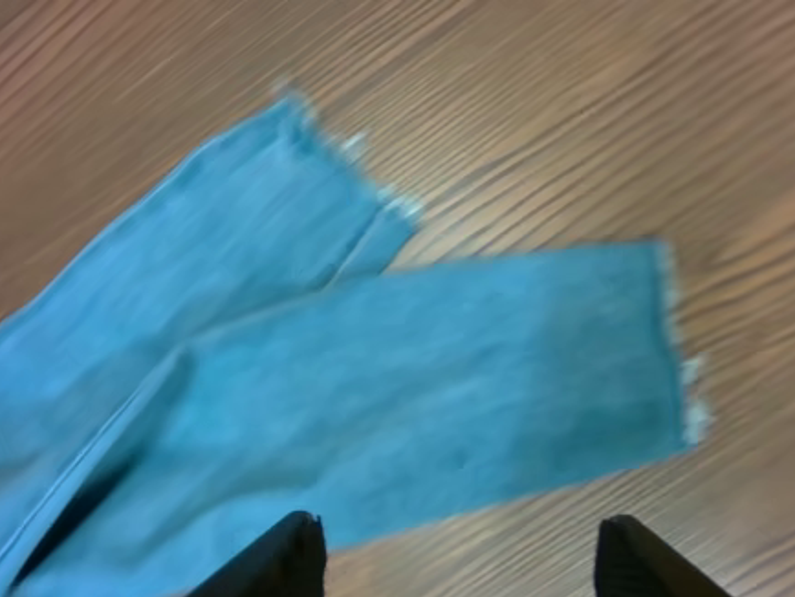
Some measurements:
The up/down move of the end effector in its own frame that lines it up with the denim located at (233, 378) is 11.5cm down.
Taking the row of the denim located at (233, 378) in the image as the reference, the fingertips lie below it.
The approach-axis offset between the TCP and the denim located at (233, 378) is 25.7cm.
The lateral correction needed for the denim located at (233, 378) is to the left.
